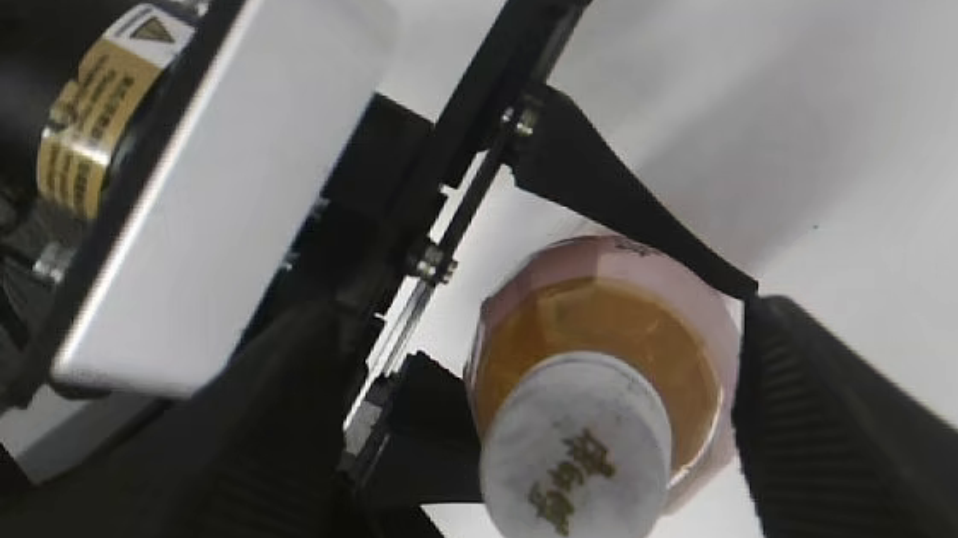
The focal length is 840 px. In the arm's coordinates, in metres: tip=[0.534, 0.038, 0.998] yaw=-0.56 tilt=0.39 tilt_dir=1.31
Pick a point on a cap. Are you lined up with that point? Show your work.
Cap: pixel (572, 477)
Going straight down, the gripper lands at: (565, 303)
Error right in the picture ≈ 0.004 m
Error up in the picture ≈ -0.019 m
Picture right, in the arm's axes = (cos(yaw), sin(yaw)) = (cos(-0.56), sin(-0.56)) = (0.847, -0.531)
Picture up, in the arm's axes = (-sin(yaw), cos(yaw)) = (0.531, 0.847)
Move = error right × picture right + error up × picture up = 0.004 × (0.847, -0.531) + (-0.019) × (0.531, 0.847) = (-0.007, -0.018) m
New position = tip + move = (0.534, 0.038) + (-0.007, -0.018) = (0.527, 0.020) m
Distance to move = √((-0.007)² + (-0.018)²) = 0.019 m
Lined up (within 0.02 m)? 0.019 < 0.02, so yes
